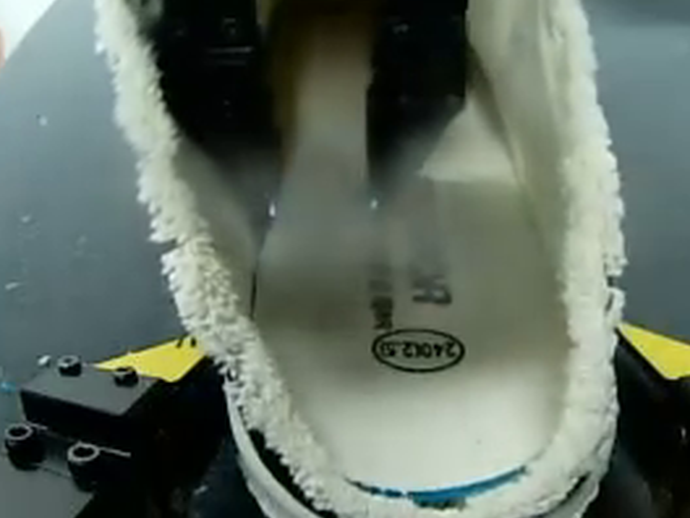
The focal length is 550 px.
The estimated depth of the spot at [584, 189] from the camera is 90 mm.
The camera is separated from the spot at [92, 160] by 200 mm.
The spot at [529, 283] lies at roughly 112 mm from the camera.
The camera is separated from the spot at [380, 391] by 99 mm.
